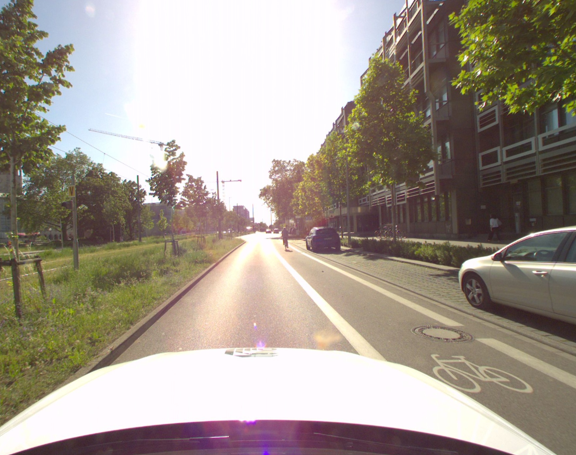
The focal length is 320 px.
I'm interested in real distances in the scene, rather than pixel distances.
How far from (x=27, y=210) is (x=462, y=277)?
83.5m

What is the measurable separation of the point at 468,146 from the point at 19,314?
2541cm

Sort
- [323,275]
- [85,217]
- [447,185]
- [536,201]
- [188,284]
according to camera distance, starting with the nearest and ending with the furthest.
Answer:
[188,284]
[323,275]
[536,201]
[447,185]
[85,217]

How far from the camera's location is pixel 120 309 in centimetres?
552

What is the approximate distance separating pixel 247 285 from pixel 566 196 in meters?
18.1

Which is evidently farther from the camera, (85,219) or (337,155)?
(85,219)

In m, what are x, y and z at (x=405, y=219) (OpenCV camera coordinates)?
(10.87, -0.78, 32.06)

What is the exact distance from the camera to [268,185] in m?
74.6

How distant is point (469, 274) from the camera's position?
668cm

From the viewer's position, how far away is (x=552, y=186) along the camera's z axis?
19.4 meters

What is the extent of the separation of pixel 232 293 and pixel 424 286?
4884 millimetres

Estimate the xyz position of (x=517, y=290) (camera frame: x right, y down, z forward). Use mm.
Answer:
(3453, 961, 5386)

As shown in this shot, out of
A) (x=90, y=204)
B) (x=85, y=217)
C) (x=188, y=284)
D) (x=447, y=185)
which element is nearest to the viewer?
(x=188, y=284)

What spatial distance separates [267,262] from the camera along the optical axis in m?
15.9

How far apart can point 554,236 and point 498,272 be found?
957mm

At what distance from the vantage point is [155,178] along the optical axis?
16.0m

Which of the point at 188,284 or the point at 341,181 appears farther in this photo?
the point at 341,181

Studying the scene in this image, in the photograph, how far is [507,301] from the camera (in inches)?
223

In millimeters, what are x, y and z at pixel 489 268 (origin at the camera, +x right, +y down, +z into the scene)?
(3382, 691, 5969)

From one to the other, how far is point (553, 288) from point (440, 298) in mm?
2590

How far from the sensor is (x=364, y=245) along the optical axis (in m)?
19.5

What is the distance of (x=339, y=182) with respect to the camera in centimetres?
2521

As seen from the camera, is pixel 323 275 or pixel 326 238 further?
pixel 326 238
